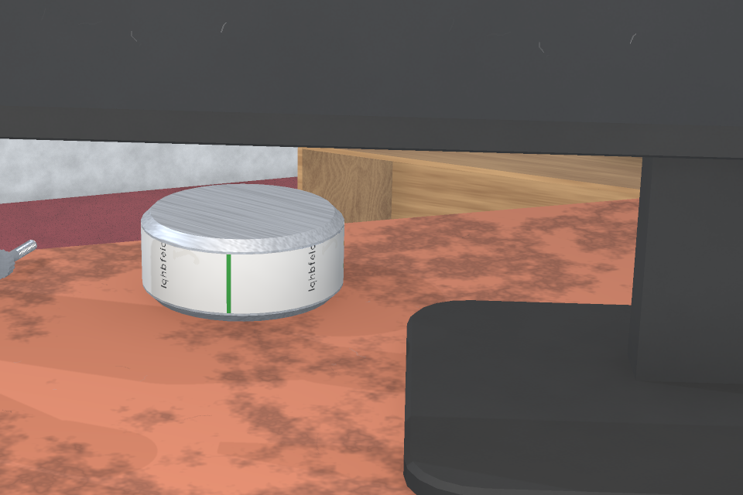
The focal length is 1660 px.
> More than 0.3 m between the camera and the bolt near (13, 257)?
(A) Yes (B) No
A
> Which is nearer in depth, the spot at (655, 122) or the can near (242, 251)?
(A) the spot at (655, 122) (B) the can near (242, 251)
A
> Looking at this photo, is the spot at (520, 494) or the spot at (509, 369) farther from where the picture was taken?
(A) the spot at (520, 494) (B) the spot at (509, 369)
B
> How far is the can near (242, 251) to the bolt near (13, 257)?
(A) 0.120 m (B) 0.259 m
A
> Can you tell me whether the spot at (674, 186) or the spot at (159, 274) is closer to the camera?
(A) the spot at (159, 274) (B) the spot at (674, 186)
B
> how far away is the spot at (291, 394) from the spot at (674, 186)
(A) 0.156 m (B) 0.080 m
A
> please estimate depth for the spot at (724, 170)
(A) 1.494 m (B) 0.354 m (C) 0.572 m (D) 0.924 m
C
